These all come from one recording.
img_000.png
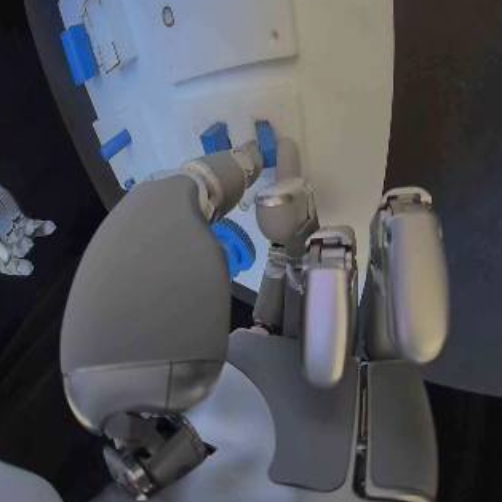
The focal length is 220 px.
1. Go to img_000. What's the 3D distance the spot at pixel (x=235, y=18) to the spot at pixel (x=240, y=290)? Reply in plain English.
approx 29 centimeters
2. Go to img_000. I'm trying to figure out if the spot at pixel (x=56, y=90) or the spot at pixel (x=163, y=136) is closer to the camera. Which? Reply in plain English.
Should be the spot at pixel (x=163, y=136).
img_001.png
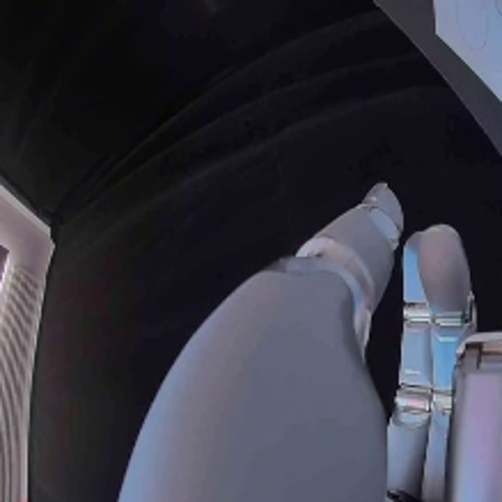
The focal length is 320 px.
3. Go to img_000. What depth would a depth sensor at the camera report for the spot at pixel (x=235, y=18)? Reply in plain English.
Maybe 9 centimeters.
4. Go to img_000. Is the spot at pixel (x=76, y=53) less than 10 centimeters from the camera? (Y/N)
N
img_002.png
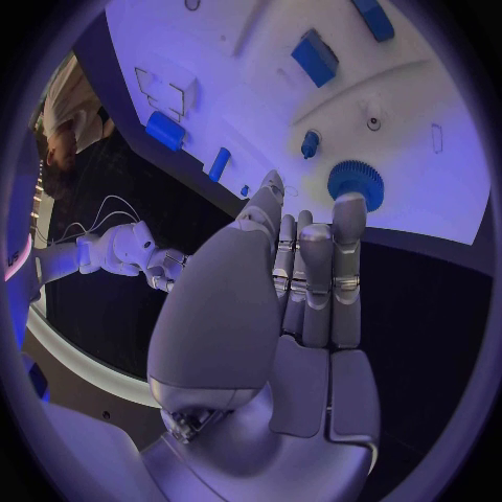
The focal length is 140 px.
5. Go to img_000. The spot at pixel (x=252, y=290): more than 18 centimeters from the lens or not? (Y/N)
Y
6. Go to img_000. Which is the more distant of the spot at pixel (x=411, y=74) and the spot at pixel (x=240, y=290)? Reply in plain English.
The spot at pixel (x=240, y=290), it's more distant.
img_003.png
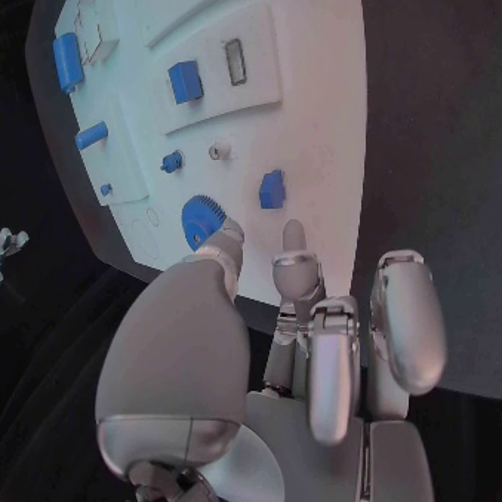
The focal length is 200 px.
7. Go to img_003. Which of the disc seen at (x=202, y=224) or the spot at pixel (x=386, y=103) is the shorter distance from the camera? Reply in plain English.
The spot at pixel (x=386, y=103) sits closer.
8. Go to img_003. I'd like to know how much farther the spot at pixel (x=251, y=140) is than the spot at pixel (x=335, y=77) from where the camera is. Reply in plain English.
Roughly 4 centimeters.
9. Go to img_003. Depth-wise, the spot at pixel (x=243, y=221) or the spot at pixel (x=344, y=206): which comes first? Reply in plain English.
The spot at pixel (x=344, y=206) is in front.
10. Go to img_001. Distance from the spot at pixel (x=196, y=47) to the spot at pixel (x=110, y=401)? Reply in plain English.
It's about 100 centimeters.
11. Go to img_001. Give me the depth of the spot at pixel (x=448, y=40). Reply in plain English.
Maybe 32 centimeters.
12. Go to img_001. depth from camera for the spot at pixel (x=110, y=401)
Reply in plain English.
The camera is 83 centimeters from the spot at pixel (x=110, y=401).
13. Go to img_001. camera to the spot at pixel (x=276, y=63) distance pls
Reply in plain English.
Looks like 106 centimeters.
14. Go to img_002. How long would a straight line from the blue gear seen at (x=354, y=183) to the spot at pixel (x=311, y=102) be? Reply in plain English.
Somewhere around 7 centimeters.
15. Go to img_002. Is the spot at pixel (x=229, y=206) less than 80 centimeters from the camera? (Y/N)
Y
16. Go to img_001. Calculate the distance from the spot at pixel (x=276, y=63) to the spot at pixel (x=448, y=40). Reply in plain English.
Looks like 82 centimeters.
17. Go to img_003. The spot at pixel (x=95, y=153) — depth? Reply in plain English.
It's roughly 22 centimeters from the lens.
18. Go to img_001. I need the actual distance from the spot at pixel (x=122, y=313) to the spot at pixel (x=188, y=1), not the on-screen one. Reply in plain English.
About 86 centimeters, straight-line.
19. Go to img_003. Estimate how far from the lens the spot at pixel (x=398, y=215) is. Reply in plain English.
11 centimeters.
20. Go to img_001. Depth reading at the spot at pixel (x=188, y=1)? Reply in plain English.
About 104 centimeters from the camera.
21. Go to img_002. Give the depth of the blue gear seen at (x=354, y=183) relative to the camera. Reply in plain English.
The blue gear seen at (x=354, y=183) sits about 11 centimeters away.
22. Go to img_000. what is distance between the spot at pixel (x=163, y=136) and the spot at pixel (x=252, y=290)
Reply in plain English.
20 centimeters or so.
